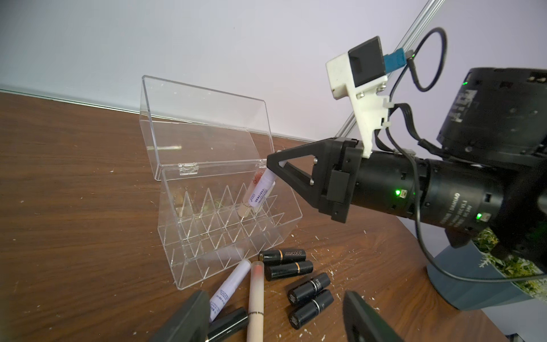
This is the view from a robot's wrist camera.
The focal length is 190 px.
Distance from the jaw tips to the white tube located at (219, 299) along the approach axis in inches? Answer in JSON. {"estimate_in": 3}
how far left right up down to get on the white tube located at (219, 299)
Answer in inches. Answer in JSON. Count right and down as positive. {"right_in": -2, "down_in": 5}
